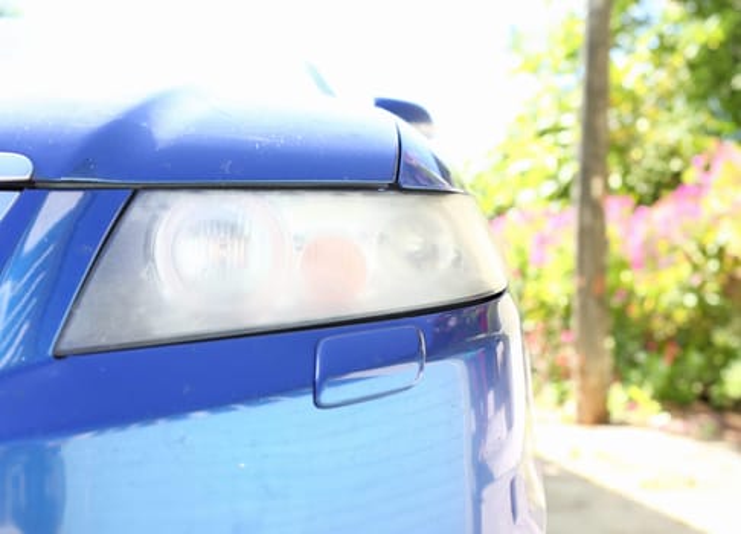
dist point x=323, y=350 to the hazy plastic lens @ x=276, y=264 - 0.4 feet
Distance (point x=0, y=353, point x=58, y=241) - 0.4 feet
